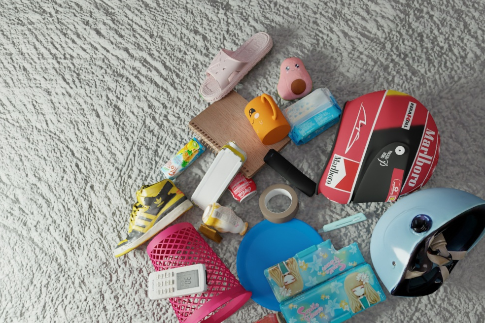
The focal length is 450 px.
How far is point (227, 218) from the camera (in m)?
1.07
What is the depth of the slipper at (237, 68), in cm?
116.0
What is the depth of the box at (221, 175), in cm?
109.5
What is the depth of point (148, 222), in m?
1.10
